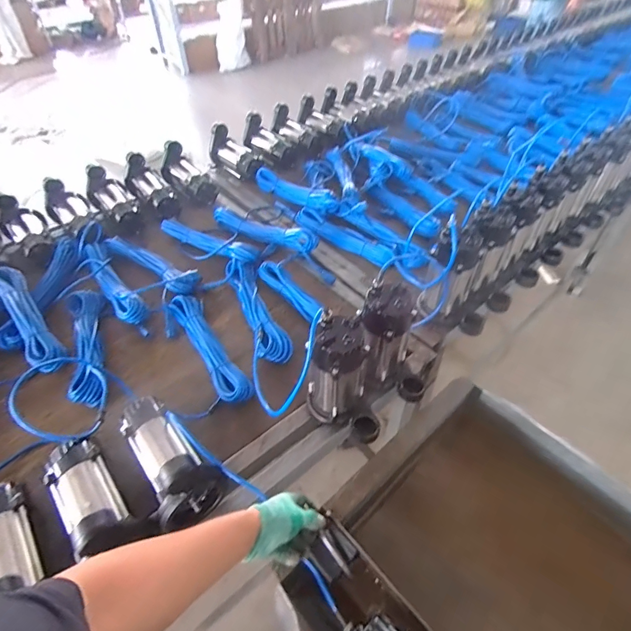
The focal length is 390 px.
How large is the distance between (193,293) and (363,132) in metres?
0.977

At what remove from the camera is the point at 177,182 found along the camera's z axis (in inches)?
53.47

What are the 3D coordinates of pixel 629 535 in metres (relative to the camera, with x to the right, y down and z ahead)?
(0.549, 0.385, 0.690)

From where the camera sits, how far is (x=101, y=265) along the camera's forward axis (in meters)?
1.058

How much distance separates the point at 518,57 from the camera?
2069 millimetres

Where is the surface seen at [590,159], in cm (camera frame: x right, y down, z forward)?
(73.1, -41.5, 104.8)

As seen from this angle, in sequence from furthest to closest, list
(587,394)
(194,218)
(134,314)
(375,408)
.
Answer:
(587,394), (194,218), (134,314), (375,408)

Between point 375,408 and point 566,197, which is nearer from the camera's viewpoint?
point 375,408

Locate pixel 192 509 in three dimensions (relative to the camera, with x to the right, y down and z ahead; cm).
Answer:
(-20.6, 32.4, 66.0)

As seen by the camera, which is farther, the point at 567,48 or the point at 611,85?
the point at 567,48

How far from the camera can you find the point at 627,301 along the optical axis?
2110 millimetres

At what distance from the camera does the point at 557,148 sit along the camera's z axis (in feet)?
3.523

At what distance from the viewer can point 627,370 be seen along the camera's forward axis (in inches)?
64.40

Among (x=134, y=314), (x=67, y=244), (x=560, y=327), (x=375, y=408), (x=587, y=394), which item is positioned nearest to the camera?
(x=375, y=408)

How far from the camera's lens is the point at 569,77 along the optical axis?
79.02 inches

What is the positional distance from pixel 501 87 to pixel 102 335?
6.352ft

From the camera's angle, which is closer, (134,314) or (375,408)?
(375,408)

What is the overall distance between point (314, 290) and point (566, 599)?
0.816m

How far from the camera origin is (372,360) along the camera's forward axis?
2.636 feet

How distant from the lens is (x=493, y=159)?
1.410 meters

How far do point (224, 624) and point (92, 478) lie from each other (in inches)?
34.50

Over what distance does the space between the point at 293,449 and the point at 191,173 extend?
3.414ft

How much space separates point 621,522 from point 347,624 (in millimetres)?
518
